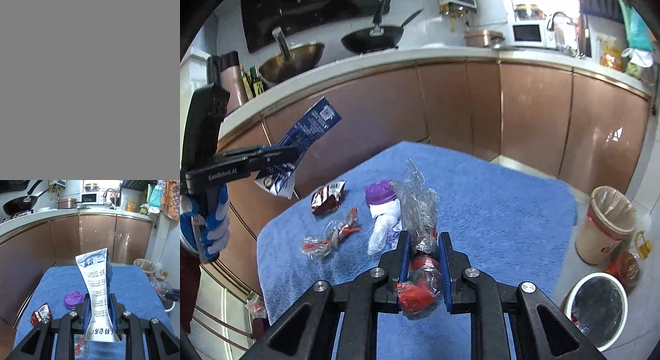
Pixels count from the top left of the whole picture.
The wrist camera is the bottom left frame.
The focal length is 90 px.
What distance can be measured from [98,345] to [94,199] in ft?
5.726

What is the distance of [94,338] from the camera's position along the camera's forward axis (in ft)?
0.277

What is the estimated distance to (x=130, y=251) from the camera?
3.755ft

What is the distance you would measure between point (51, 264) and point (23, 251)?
0.947ft

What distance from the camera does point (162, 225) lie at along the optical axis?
68.2cm

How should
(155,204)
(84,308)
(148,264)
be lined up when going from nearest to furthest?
(84,308) < (155,204) < (148,264)

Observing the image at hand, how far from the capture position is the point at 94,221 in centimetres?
102.1

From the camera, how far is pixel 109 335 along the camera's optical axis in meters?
0.081

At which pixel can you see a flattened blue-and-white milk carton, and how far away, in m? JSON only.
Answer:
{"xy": [97, 289], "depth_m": 0.113}

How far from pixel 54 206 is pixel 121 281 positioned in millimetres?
1567

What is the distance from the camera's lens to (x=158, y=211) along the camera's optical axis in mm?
563

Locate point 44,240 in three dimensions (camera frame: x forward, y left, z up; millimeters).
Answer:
(516, 286, 178)

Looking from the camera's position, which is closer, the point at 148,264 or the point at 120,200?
the point at 148,264

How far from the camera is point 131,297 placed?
1.171 feet

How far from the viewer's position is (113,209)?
3.782ft

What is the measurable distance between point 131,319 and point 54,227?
694 mm

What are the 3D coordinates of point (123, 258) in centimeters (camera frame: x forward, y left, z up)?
(122.0, -46.2, 15.9)

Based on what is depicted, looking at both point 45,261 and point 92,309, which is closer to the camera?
point 92,309
